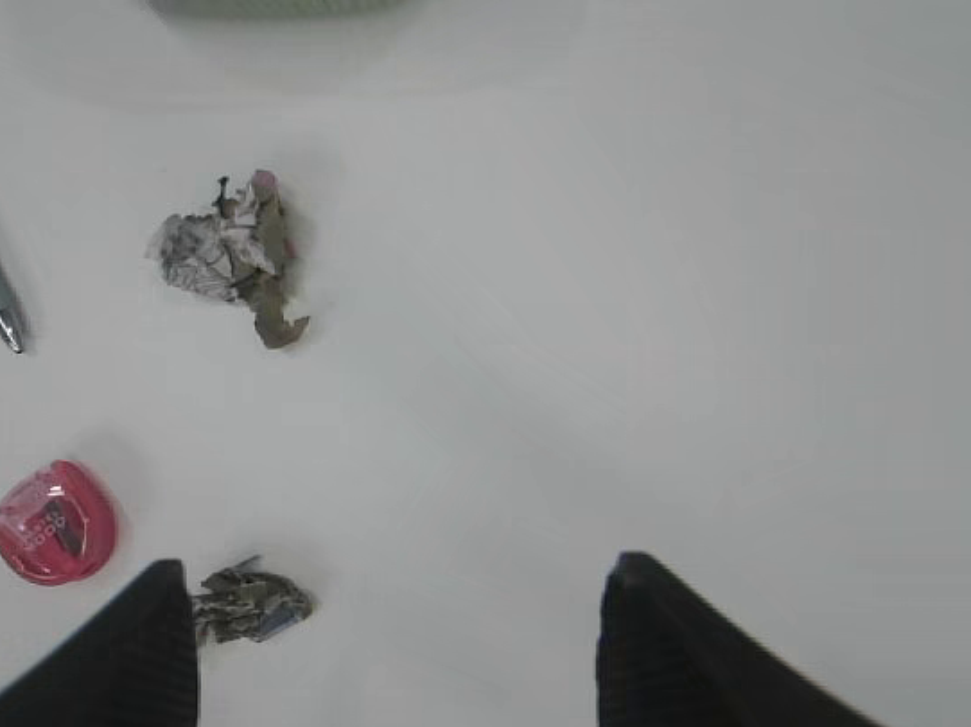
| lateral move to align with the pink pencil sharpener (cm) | left by 11.6 |
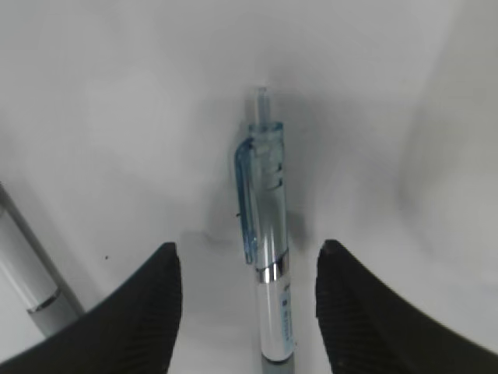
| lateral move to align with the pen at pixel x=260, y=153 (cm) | right by 0.4 |
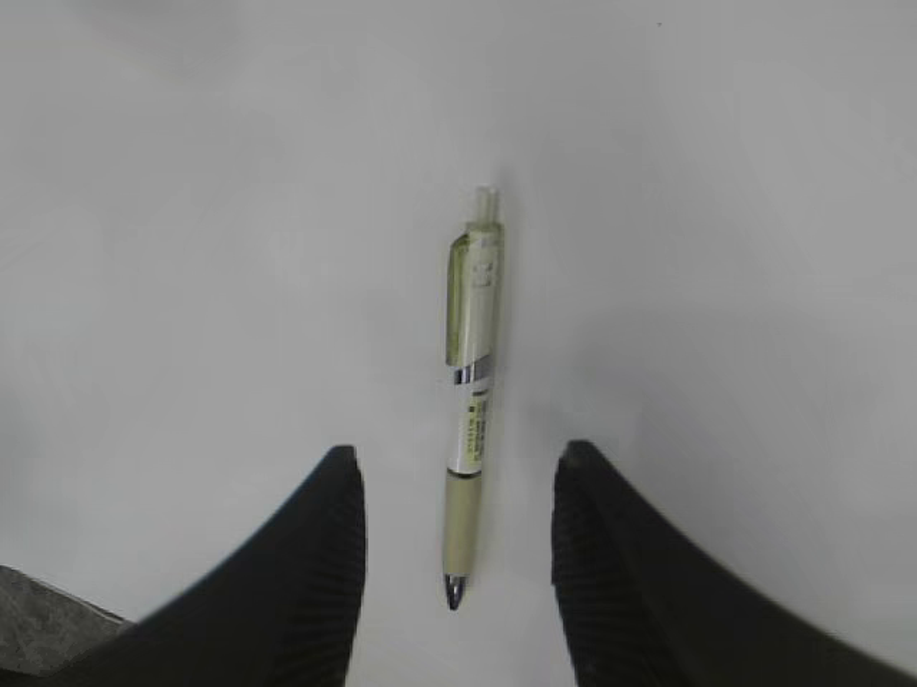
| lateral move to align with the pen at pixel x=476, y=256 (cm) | right by 0.9 |
